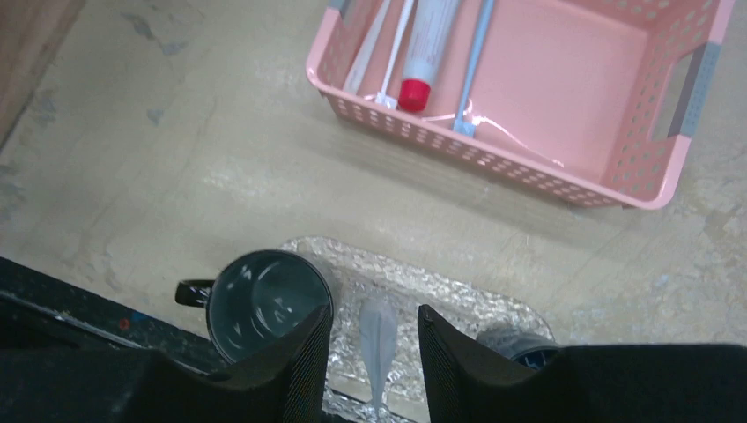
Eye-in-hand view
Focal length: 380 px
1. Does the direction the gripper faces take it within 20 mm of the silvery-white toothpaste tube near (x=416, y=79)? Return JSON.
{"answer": false}
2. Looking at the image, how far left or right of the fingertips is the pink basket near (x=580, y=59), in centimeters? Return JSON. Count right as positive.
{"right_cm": 20.6}
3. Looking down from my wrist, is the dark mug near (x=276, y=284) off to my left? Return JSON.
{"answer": true}
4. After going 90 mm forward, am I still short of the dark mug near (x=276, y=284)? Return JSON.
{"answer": true}
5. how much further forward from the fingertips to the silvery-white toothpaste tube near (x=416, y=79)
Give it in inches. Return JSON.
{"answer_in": 10.0}
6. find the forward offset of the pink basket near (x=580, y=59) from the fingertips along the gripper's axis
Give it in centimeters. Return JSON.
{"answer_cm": 29.9}
